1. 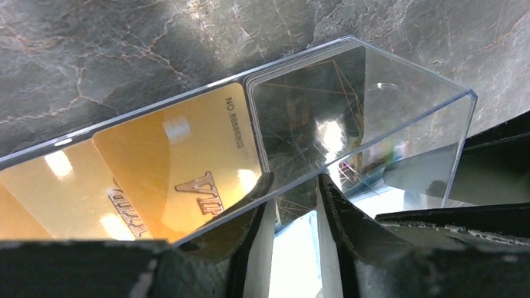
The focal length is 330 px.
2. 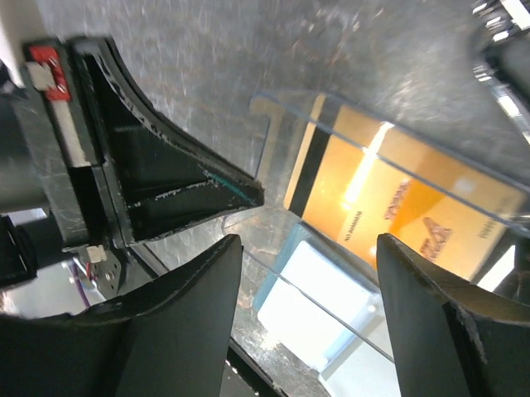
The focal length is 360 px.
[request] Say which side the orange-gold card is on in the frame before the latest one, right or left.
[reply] Left.
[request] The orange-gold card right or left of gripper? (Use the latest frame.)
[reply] Right.
